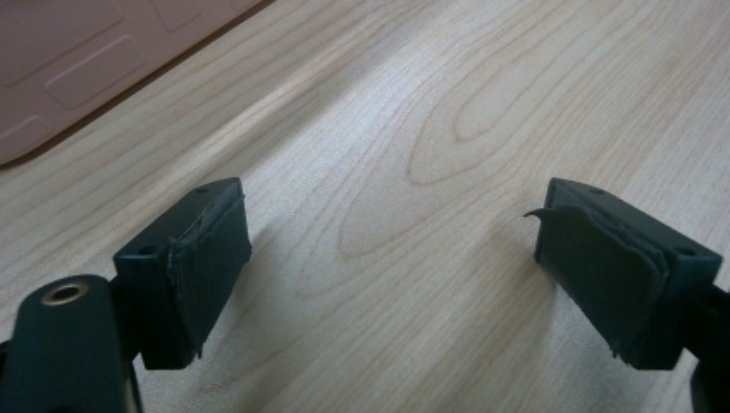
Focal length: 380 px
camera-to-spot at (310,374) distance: 9.1 cm
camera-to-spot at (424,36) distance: 13.7 cm
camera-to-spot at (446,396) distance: 8.9 cm
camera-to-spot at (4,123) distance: 10.4 cm
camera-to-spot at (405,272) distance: 10.1 cm
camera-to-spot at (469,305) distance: 9.8 cm
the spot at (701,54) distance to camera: 13.5 cm
